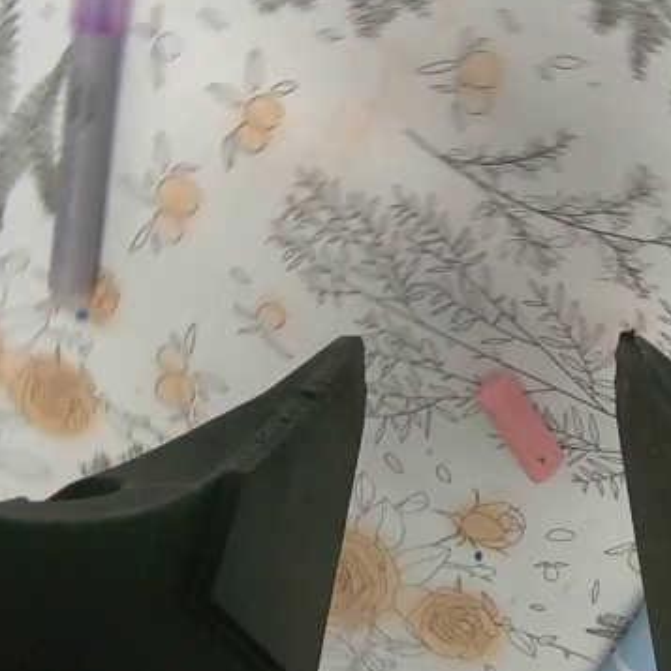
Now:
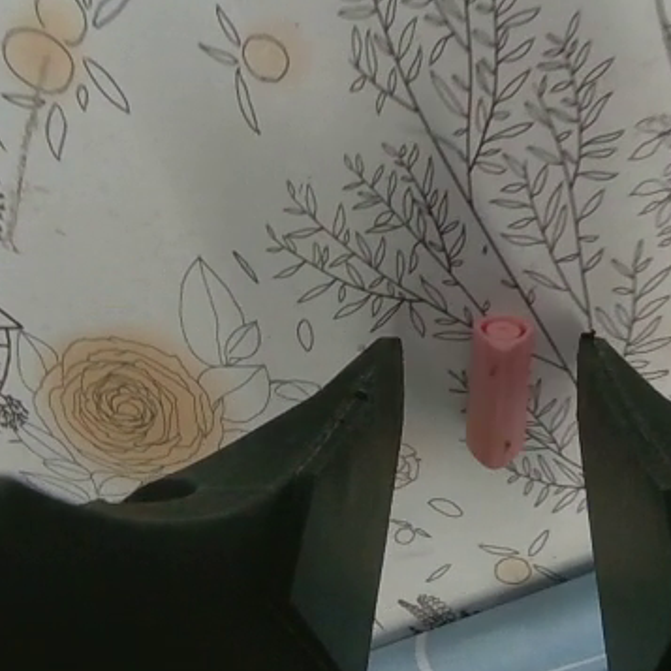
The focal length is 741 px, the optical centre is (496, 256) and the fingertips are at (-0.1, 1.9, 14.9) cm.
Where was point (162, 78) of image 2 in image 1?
[233, 359]
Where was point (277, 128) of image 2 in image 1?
[299, 349]
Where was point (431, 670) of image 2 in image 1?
out of view
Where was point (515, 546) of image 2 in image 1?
[628, 539]
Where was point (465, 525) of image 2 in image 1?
[582, 541]
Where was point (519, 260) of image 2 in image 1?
[473, 338]
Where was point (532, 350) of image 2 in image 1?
[523, 389]
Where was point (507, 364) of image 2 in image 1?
[507, 406]
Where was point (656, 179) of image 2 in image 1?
[508, 239]
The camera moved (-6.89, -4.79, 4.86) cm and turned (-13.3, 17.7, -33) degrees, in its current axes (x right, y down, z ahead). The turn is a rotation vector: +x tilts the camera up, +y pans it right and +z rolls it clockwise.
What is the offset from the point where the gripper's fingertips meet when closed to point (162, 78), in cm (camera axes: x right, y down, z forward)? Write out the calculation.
Match in image 1: (233, 359)
Lens distortion: small
Corrected for the turn = (233, 359) rotated by (13.3, -17.7, 33) degrees = (-28, -71)
Shift in x = -28 - 162 = -190 px
Pixels from centre = -28 - 496 = -524 px
Depth = (focal length * move right - pixels from centre * move ahead) / shift = (741 * (-6.89) - (-524) * 4.86) / (-190) = (-5105.49 - (-2546.64)) / (-190) = -2558.85 / (-190) = 13.5 cm
Right of the camera = (x - centre x) * depth / focal length = (162 - 496) * 13.5 / 741 = -6.1 cm
Down from the camera = (y - centre y) * depth / focal length = (78 - 256) * 13.5 / 741 = -3.2 cm
Offset = (right, down, depth) - fingertips = (-6.1, -3.2, 13.5) - (-0.1, 1.9, 14.9) = (-6.0, -5.1, -1.4) cm
Between the fingers? no
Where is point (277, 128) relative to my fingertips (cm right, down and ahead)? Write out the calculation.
Match in image 1: (299, 349)
Lens distortion: small
Corrected for the turn = (299, 349) rotated by (13.3, -17.7, 33) degrees = (59, -30)
Shift in x = 59 - 277 = -218 px
Pixels from centre = 59 - 496 = -437 px
Depth = (focal length * move right - pixels from centre * move ahead) / shift = (741 * (-6.89) - (-437) * 4.86) / (-218) = (-5105.49 - (-2123.82)) / (-218) = -2981.67 / (-218) = 13.7 cm
Right of the camera = (x - centre x) * depth / focal length = (277 - 496) * 13.7 / 741 = -4.0 cm
Down from the camera = (y - centre y) * depth / focal length = (128 - 256) * 13.7 / 741 = -2.4 cm
Offset = (right, down, depth) - fingertips = (-4.0, -2.4, 13.7) - (-0.1, 1.9, 14.9) = (-3.9, -4.3, -1.2) cm
Between the fingers? no
